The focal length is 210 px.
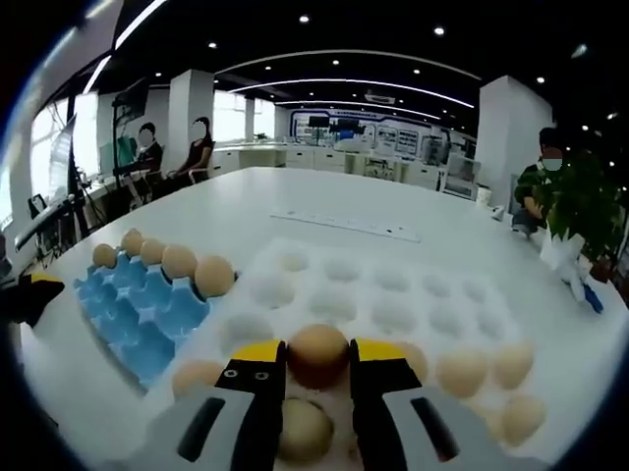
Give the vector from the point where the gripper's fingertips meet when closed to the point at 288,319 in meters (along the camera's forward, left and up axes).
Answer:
(0.026, 0.034, -0.004)

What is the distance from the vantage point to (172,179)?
1751 mm

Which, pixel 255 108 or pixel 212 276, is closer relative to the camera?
pixel 212 276

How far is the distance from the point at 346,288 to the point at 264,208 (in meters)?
0.33

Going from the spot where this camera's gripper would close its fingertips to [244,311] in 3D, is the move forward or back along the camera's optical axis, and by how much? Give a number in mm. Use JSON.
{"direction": "forward", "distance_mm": 27}

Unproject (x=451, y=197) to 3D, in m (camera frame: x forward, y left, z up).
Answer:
(0.782, -0.606, 0.208)

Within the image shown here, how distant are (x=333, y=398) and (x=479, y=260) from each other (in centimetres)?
37.3

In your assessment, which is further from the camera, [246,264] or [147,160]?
[147,160]

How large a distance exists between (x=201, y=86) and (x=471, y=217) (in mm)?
4852

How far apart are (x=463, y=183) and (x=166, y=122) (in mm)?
5898

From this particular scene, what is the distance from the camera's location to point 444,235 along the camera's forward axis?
1.299 feet

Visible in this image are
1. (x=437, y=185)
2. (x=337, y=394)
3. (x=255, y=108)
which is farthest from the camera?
(x=255, y=108)

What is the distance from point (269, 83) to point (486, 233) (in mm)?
6167

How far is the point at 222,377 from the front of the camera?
6.1 centimetres

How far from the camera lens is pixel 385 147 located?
288.2 centimetres

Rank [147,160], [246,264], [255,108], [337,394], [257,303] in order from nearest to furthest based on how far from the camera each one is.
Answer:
[337,394]
[257,303]
[246,264]
[147,160]
[255,108]

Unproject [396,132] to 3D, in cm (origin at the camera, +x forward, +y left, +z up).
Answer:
(550.6, -247.3, 348.3)

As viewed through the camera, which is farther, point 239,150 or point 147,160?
point 239,150

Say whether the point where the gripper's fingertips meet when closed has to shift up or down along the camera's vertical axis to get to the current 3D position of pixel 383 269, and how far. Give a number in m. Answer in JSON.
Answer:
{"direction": "up", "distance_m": 0.027}

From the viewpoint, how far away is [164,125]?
322.6cm

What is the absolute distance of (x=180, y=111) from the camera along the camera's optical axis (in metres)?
2.80

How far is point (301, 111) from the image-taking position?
5779 mm

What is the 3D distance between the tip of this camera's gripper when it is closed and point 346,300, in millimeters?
50

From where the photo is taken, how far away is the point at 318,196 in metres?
0.56

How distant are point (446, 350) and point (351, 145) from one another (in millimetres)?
2850

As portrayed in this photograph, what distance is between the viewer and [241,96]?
15.771 feet

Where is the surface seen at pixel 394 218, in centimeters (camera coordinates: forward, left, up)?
(45.8, -17.9, 5.9)
